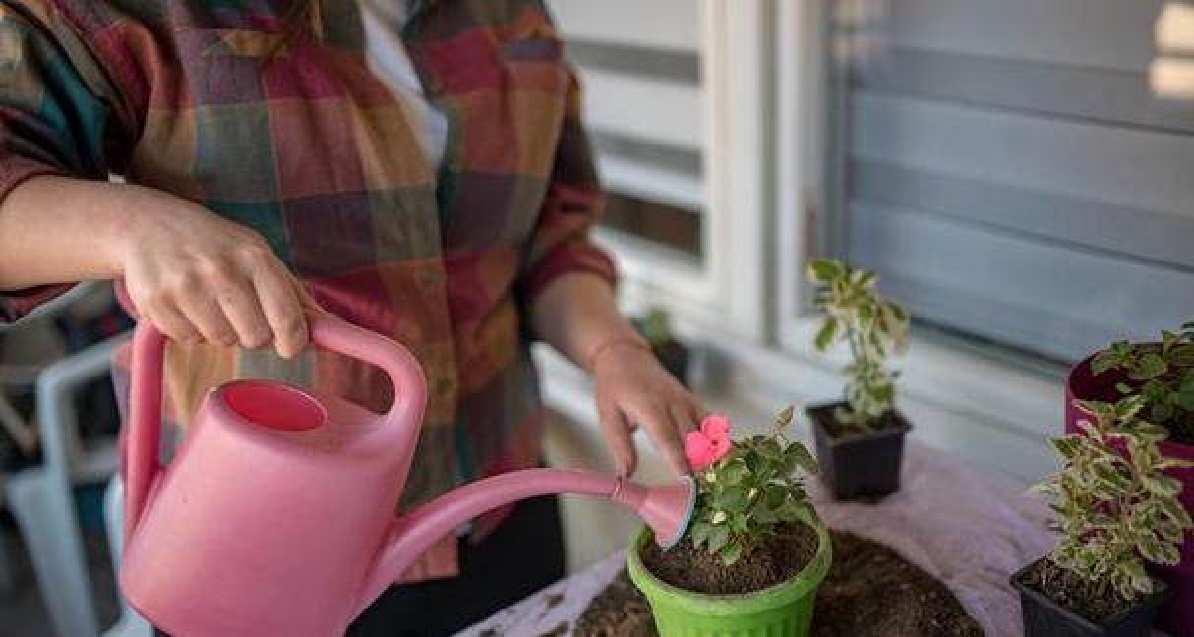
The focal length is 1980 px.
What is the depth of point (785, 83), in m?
2.12
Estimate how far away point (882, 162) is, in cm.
211.1
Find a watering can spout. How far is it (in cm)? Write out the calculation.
Pixel: (516, 488)
Edges: (386, 539), (693, 480)
Apparent size = √((693 - 386)² + (539 - 480)²) = 313 px
Actual size ≈ 23.6 cm
Depth = focal length × actual size / apparent size = 1980 × 23.6 / 313 = 149.3 cm
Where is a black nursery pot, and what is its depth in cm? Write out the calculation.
Pixel: (858, 455)
Edges: (805, 409), (897, 476)
Apparent size = √((897 - 805)² + (476 - 409)²) = 114 px
Actual size ≈ 10.1 cm
Depth = focal length × actual size / apparent size = 1980 × 10.1 / 114 = 175.4 cm
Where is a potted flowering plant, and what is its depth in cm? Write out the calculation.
Pixel: (868, 384)
Edges: (850, 268), (866, 496)
Apparent size = √((866 - 850)² + (496 - 268)²) = 229 px
Actual size ≈ 20.3 cm
Depth = focal length × actual size / apparent size = 1980 × 20.3 / 229 = 175.5 cm
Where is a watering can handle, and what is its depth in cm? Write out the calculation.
Pixel: (321, 339)
Edges: (128, 425), (412, 354)
Apparent size = √((412 - 128)² + (425 - 354)²) = 293 px
Actual size ≈ 21.5 cm
Depth = focal length × actual size / apparent size = 1980 × 21.5 / 293 = 145.3 cm
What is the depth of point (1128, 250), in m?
1.89
